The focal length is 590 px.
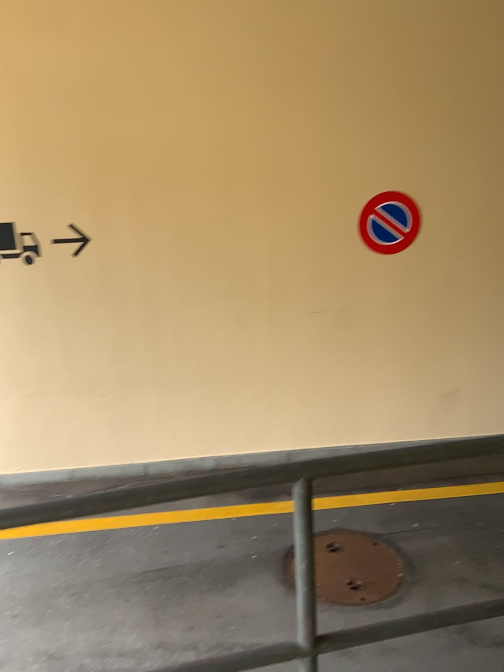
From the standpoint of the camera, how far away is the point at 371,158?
15.1ft

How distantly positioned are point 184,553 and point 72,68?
11.7 ft

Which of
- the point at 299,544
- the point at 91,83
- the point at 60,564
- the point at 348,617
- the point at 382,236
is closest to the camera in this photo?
the point at 299,544

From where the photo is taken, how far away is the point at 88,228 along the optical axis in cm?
466

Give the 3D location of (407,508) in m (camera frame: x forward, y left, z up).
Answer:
(4.46, -1.17, -1.29)

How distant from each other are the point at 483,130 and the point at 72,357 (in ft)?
12.3

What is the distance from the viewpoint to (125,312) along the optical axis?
15.9 feet

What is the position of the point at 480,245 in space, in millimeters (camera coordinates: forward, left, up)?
(4826, -1857, 737)

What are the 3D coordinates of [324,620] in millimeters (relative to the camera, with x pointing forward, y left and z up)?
(3423, -413, -1633)

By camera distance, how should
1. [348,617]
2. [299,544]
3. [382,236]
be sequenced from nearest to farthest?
1. [299,544]
2. [348,617]
3. [382,236]

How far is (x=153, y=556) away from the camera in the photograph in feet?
13.4

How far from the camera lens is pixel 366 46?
4.40 meters

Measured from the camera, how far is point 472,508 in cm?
438

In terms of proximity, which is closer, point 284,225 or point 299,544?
point 299,544

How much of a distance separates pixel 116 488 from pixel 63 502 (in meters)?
0.10

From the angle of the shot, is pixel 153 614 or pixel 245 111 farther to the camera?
pixel 245 111

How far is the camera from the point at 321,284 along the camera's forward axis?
191 inches

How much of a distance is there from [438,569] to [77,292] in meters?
3.32

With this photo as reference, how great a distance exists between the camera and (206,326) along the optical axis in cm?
492

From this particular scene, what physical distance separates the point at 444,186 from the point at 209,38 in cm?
212

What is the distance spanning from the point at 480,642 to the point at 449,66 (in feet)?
12.8

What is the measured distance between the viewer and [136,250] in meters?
4.72
